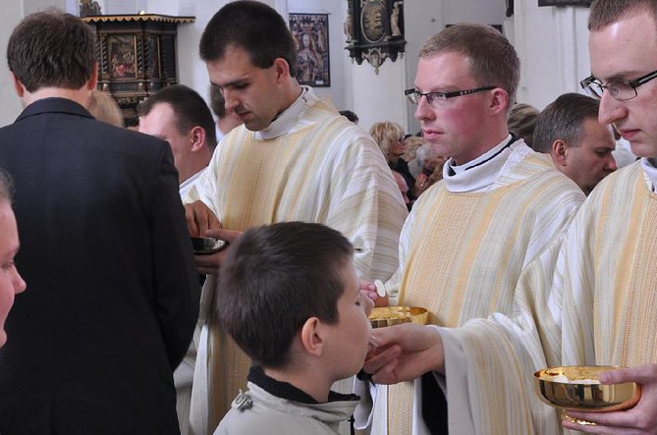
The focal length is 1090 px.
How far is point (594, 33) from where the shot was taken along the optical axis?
252 centimetres

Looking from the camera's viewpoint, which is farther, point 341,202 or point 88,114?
point 341,202

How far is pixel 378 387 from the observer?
3.38 m

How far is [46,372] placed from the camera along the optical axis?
325 centimetres

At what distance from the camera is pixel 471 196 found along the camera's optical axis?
345 cm

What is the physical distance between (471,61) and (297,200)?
100 cm

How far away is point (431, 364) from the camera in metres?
2.81

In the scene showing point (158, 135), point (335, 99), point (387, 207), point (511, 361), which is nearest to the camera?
point (511, 361)

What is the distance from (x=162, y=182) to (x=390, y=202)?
1.03 m

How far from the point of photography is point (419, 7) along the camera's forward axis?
70.1 ft

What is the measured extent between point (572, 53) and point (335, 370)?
1007 centimetres

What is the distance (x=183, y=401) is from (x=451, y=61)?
1993 mm

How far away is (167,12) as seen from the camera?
609 inches

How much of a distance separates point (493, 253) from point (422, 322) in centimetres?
33

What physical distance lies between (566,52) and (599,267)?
9.69 meters

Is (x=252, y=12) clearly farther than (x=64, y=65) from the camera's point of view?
Yes

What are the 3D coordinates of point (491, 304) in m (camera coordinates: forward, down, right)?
(3.25, 0.26, 0.49)

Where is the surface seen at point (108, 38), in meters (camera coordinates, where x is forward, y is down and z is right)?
(15.57, -2.55, -3.14)

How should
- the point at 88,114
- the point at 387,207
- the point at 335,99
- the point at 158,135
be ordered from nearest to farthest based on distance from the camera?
1. the point at 88,114
2. the point at 387,207
3. the point at 158,135
4. the point at 335,99

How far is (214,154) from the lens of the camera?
4621mm

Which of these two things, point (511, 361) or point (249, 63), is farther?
point (249, 63)

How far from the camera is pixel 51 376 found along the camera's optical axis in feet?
10.7

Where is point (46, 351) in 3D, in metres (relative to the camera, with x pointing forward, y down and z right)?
(3.24, 0.40, -0.84)
